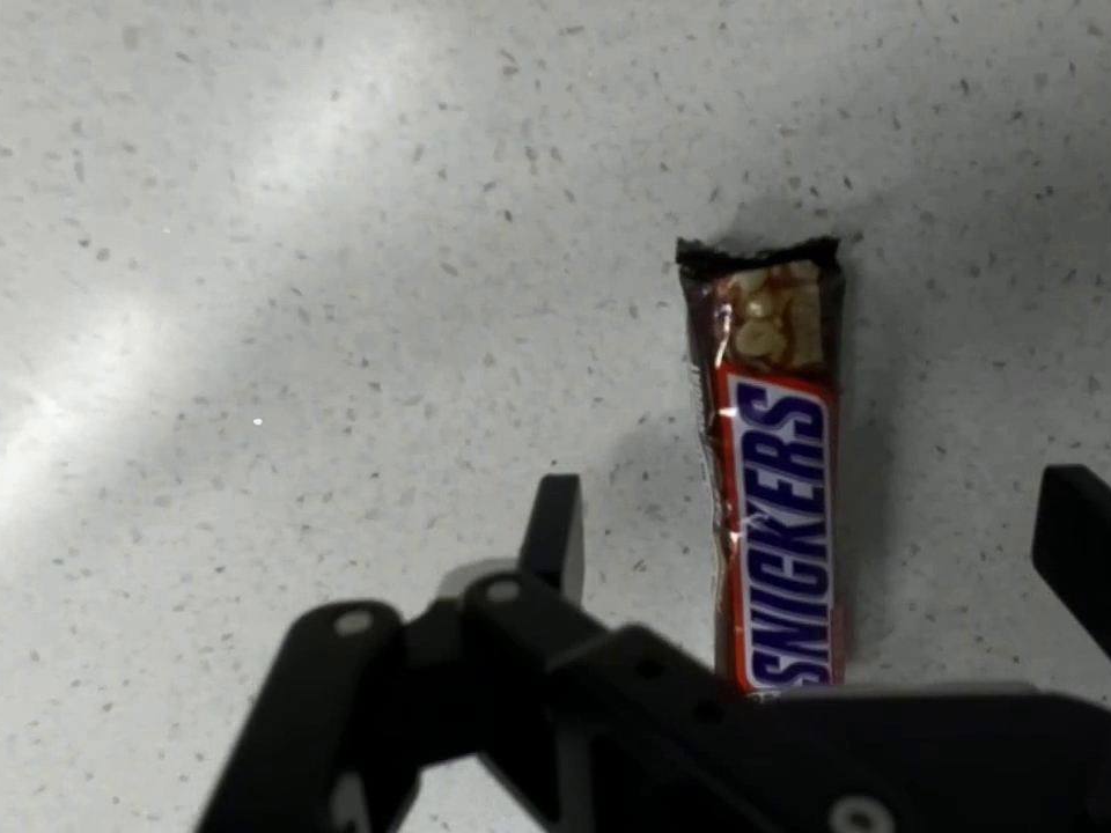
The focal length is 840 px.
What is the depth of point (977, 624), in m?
0.213
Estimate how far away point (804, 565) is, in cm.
18.4
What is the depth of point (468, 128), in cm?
17.9
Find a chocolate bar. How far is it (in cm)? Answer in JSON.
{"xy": [763, 299], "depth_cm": 16.8}
